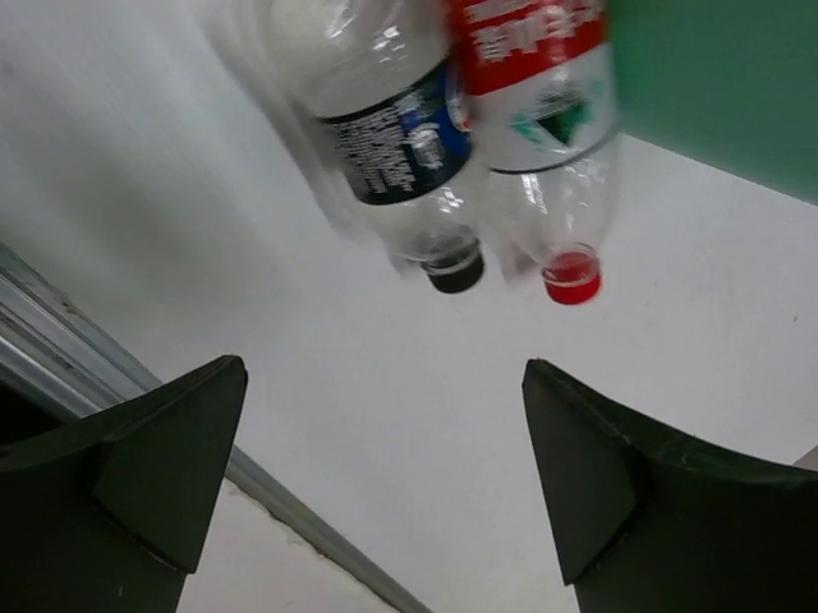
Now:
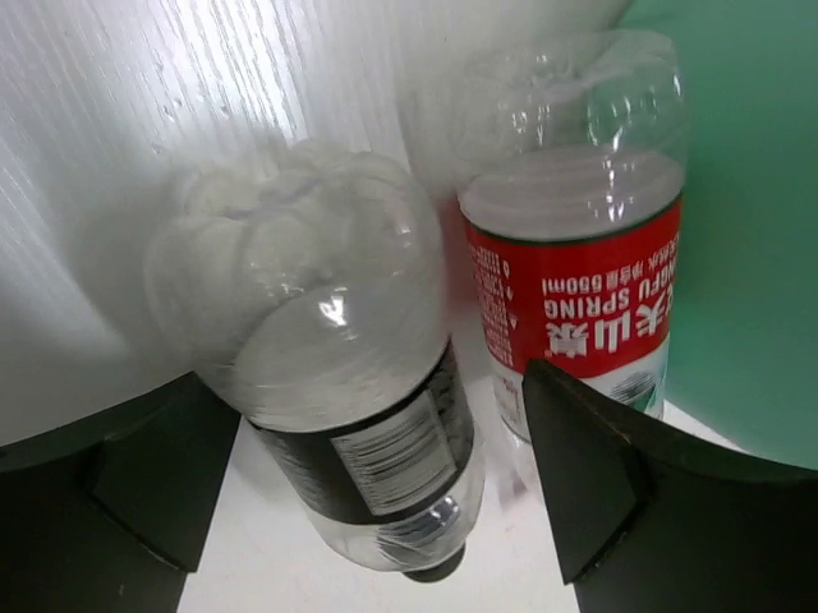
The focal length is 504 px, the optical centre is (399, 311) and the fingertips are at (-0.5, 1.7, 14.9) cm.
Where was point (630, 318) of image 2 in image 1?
[543, 18]
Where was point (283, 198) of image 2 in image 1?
out of view
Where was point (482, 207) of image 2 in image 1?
out of view
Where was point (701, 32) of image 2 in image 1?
out of view
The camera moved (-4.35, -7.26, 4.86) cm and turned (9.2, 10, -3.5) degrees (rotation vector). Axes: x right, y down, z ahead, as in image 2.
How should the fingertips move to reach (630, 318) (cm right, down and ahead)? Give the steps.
Match in image 1: (543, 18)
Lens distortion: small
Corrected for the turn = (543, 18) rotated by (-9.2, -10, 3.5) degrees = (458, 131)
Parallax in y = 131 − 318 = -187 px
Pixels from centre = 131 − 311 = -180 px
Depth = (focal length × move down − pixels from centre × move ahead) ÷ parallax = (504 × (-7.26) − (-180) × 4.86) ÷ (-187) = (-3659.04 − (-874.8)) ÷ (-187) = -2784.24 ÷ (-187) = 14.9 cm
Right of the camera = (x − centre x) × depth ÷ focal length = (630 − 399) × 14.9 ÷ 504 = 6.8 cm
Down from the camera = (y − centre y) × depth ÷ focal length = (318 − 311) × 14.9 ÷ 504 = 0.2 cm
From the fingertips = (right, down, depth) − fingertips = (6.8, 0.2, 14.9) − (-0.5, 1.7, 14.9) = (7.3, -1.5, 0.0) cm
Between the fingers? no
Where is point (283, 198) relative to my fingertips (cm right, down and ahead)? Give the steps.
Match in image 1: out of view, so can't triangulate
Depth by eye ≈ 13.1 cm
Right of the camera = (x − centre x) × depth ÷ focal length = (283 − 399) × 13.1 ÷ 504 = -3.0 cm
Down from the camera = (y − centre y) × depth ÷ focal length = (198 − 311) × 13.1 ÷ 504 = -2.9 cm
From the fingertips = (right, down, depth) − fingertips = (-3.0, -2.9, 13.1) − (-0.5, 1.7, 14.9) = (-2.5, -4.6, -1.8) cm
Between the fingers? no
